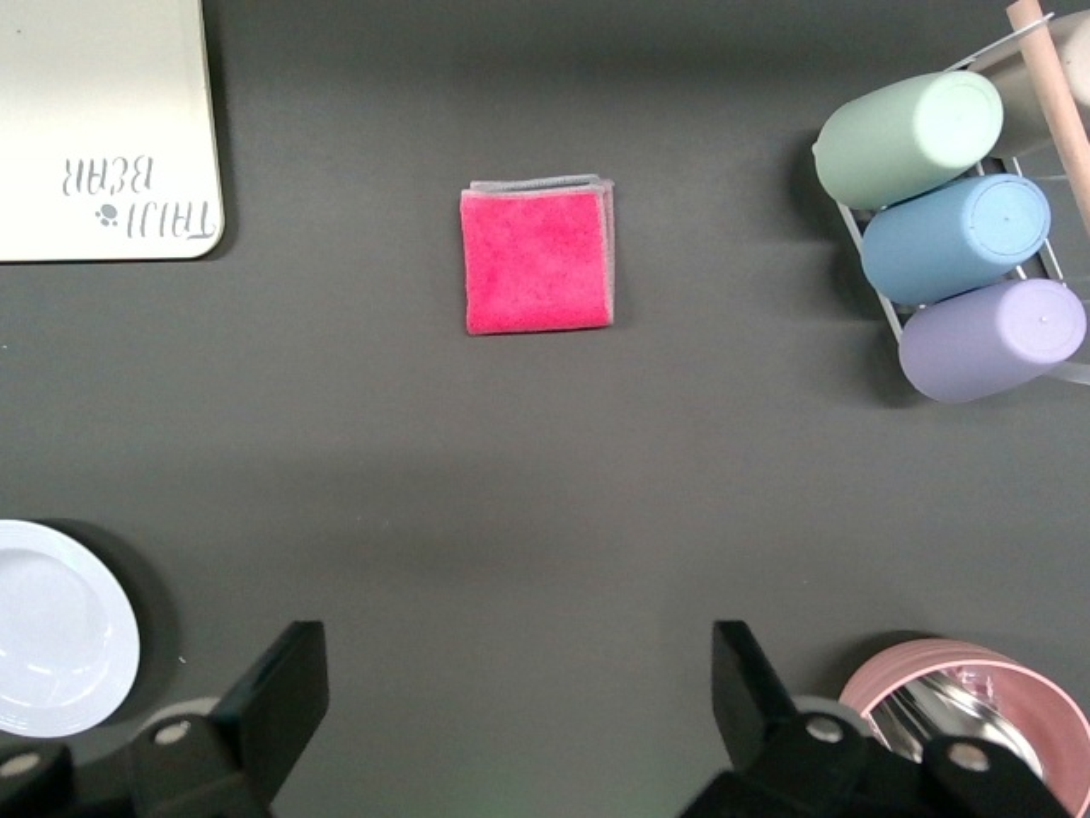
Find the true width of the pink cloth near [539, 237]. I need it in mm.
118 mm
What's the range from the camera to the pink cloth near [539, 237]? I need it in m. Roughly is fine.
0.53 m
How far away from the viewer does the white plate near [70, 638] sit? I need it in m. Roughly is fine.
0.64 m
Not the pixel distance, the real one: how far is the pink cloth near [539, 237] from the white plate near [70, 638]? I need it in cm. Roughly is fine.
59 cm
